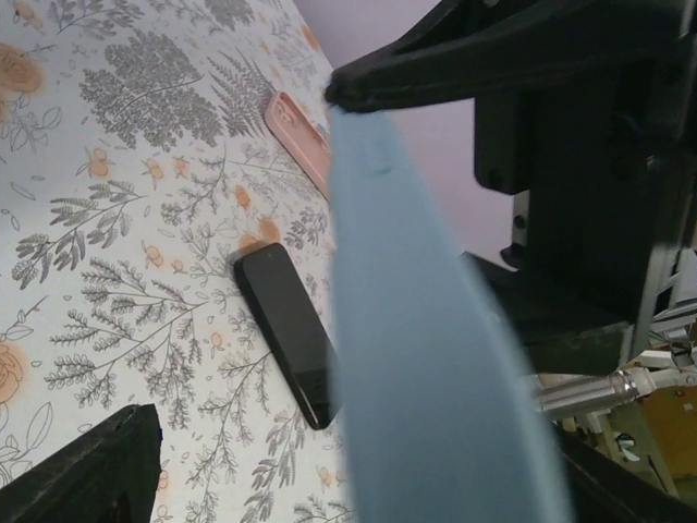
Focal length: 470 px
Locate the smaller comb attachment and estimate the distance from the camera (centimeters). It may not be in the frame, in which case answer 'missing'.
missing
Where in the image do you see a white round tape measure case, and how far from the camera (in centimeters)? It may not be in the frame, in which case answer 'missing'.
missing
Is there a pink case in this image? Yes or no?
Yes.
In terms of distance from the camera, does the surface at <185, 325> exceed the surface at <627, 37>? Yes or no?
Yes.
